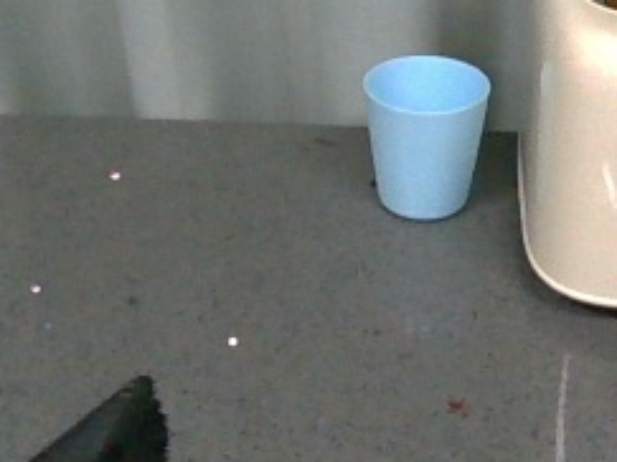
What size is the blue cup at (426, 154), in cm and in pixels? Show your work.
Physical size: about 10.3 cm
Edge pixels: (426, 57), (426, 219)
Size in pixels = 219 - 57 = 162 px
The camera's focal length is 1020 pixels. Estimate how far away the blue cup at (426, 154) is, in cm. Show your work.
Depth = focal length * physical size / size in pixels = 1020 * 10.3 / 162 = 64.9 cm
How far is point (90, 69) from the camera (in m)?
0.759
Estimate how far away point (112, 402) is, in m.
0.093
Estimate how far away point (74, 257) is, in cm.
59.5
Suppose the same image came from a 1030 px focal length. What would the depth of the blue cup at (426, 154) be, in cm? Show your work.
Depth = focal length * physical size / size in pixels = 1030 * 10.3 / 162 = 65.5 cm
